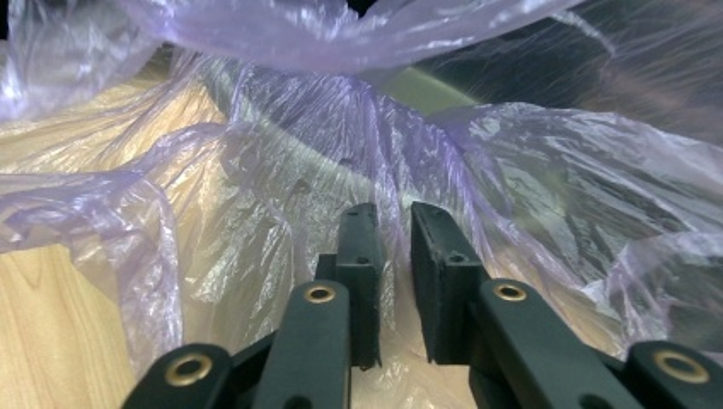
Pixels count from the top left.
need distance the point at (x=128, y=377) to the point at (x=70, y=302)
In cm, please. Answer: I get 7.2 cm.
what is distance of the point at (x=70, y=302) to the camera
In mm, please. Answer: 257 mm from the camera.
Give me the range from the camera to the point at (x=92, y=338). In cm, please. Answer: 24.3 cm.
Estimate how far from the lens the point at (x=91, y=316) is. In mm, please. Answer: Somewhere near 255 mm.
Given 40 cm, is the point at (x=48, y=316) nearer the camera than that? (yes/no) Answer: yes
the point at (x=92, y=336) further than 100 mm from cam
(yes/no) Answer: yes
